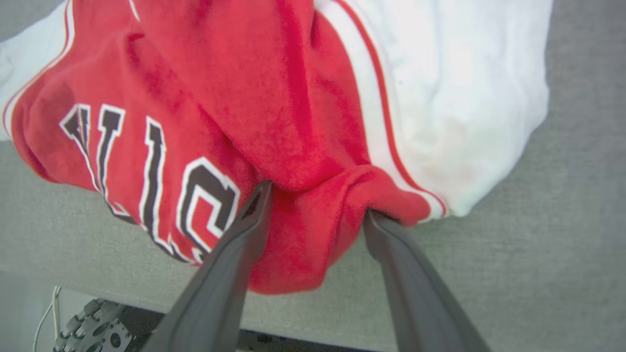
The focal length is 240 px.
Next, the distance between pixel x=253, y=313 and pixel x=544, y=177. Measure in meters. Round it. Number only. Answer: 0.16
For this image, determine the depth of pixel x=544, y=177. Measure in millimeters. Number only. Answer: 99
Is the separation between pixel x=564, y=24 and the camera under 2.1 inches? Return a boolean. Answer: False
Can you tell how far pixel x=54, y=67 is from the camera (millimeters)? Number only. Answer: 157
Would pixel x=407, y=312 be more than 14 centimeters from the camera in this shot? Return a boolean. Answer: False
